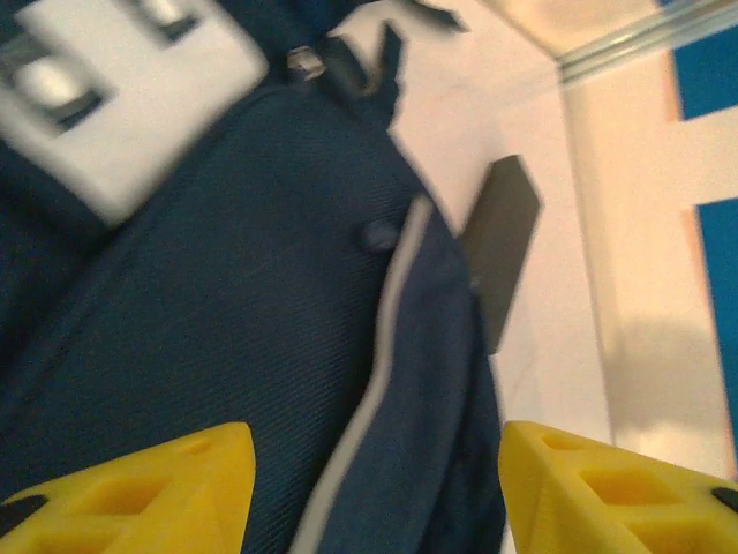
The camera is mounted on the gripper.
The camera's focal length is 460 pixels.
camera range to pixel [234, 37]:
19.5 cm
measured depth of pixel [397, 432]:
19.9 cm
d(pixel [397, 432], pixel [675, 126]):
62.5 cm
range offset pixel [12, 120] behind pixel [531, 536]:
5.1 cm
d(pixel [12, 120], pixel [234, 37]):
9.9 cm
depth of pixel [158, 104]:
16.3 cm
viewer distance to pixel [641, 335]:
63.7 cm
